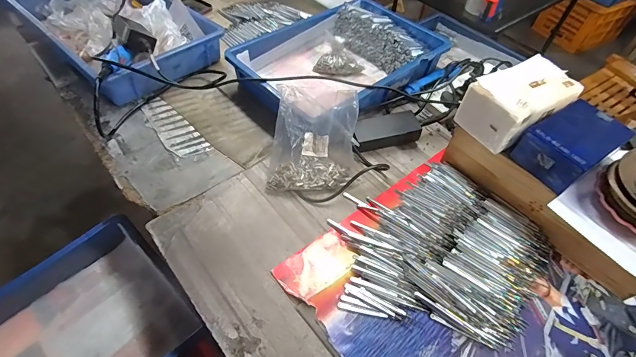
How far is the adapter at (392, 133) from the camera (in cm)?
66.9
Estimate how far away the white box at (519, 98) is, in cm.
54.5
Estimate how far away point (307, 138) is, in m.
0.565
